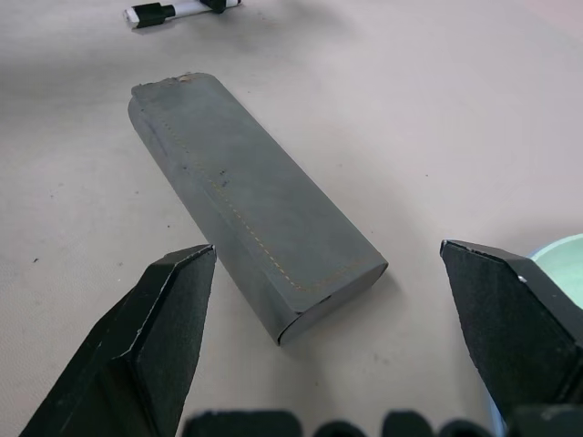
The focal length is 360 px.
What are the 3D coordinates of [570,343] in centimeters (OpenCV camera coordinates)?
(4.3, 1.9, 5.4)

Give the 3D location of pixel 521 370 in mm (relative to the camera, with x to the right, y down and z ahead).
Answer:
(43, 28, 64)

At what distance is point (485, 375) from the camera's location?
0.251 ft

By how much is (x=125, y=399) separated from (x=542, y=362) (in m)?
0.068

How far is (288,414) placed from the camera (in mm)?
96

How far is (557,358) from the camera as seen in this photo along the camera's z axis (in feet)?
0.185

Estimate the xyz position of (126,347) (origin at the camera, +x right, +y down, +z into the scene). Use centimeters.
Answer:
(-2.5, 2.0, 5.5)

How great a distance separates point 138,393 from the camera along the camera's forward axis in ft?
0.187

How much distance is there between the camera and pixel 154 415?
0.060 metres

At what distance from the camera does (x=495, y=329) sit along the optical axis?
72 mm

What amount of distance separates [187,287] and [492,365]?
66 mm

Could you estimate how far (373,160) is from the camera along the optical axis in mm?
157

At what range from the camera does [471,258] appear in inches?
3.19

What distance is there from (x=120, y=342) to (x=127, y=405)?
1.0cm

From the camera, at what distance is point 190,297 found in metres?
0.082
